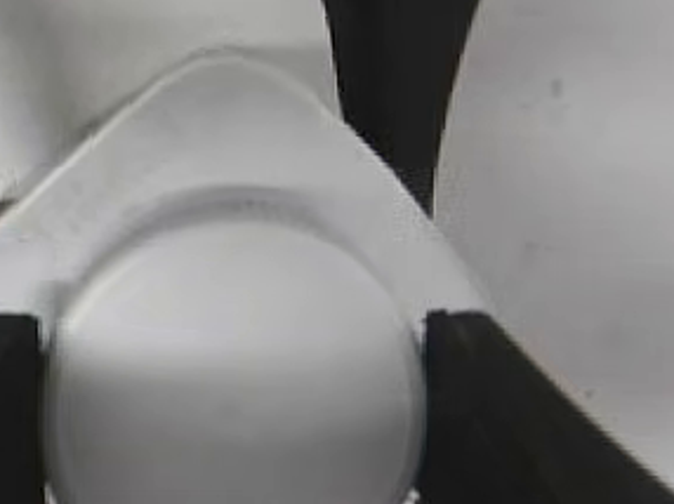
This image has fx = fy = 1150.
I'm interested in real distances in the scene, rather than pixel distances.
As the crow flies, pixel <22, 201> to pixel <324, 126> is 0.038 metres.
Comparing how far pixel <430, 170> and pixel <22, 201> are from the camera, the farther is pixel <430, 170>.
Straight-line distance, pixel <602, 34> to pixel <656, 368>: 0.071 metres.
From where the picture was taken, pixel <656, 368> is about 0.251 metres away.
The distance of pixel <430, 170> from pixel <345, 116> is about 0.018 metres.
